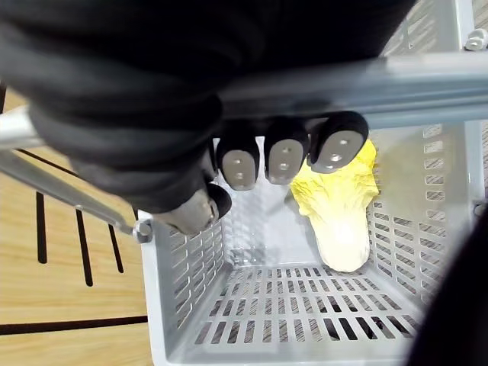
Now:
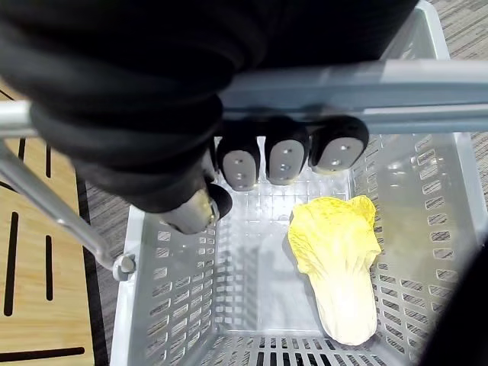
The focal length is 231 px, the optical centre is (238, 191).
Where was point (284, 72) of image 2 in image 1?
moved
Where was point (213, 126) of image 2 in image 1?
on the gripper
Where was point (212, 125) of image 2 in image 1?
on the gripper
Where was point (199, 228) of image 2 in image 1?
on the gripper
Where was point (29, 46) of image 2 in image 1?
on the gripper
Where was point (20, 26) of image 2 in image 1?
on the gripper
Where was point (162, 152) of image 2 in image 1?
on the gripper
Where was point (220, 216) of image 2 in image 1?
on the gripper
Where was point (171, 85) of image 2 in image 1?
on the gripper
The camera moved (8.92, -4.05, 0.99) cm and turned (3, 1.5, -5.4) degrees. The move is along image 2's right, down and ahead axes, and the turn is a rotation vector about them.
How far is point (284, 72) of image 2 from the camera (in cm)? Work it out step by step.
In image 1: it moved, so can't triangulate
Depth by eye: about 6.7 cm
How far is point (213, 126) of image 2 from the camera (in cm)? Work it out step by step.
In image 1: it moves with the camera, so can't triangulate
Depth by eye: about 6.0 cm
